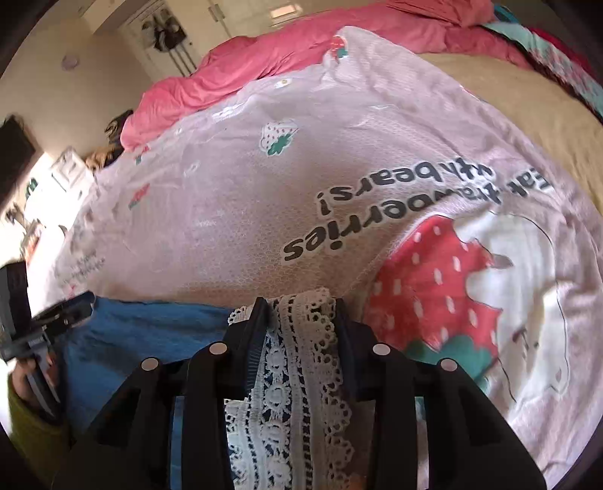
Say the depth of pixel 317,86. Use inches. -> 13.0
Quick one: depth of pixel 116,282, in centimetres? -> 24.1
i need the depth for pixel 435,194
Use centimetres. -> 14.2
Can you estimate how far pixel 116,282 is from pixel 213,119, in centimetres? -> 38.6
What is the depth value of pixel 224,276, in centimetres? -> 17.8
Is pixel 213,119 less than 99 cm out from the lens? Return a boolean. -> true
